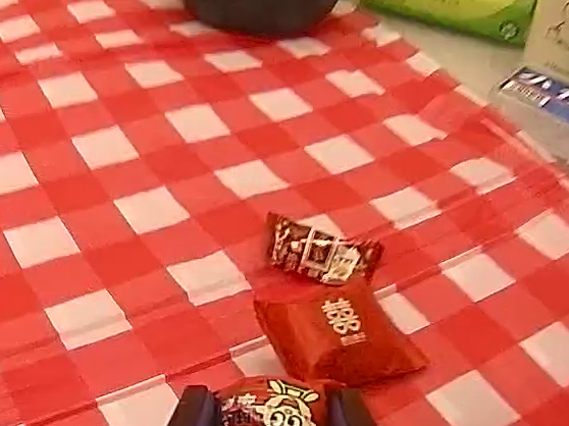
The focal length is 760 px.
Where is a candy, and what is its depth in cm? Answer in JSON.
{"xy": [298, 249], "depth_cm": 32.6}
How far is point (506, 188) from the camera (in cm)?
39.2
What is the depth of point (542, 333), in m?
0.319
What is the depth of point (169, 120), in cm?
41.7
